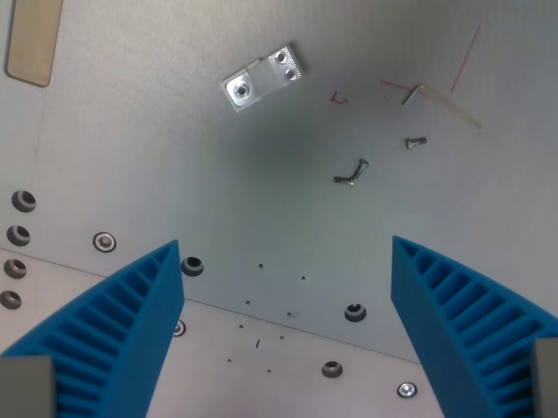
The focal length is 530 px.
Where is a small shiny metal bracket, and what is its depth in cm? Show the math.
Location: (261, 77)
Opposite edges: (227, 97), (296, 59)
Apparent size = √((296 − 227)² + (97 − 59)²) = 79 px
Actual size ≈ 5.2 cm
Distance from the camera = focal length × actual size / apparent size = 530 × 5.2 / 79 = 34.9 cm
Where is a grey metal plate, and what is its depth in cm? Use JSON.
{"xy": [174, 157], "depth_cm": 38.5}
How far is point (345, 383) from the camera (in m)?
0.463
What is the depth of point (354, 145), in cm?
38.2
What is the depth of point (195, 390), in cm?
46.6
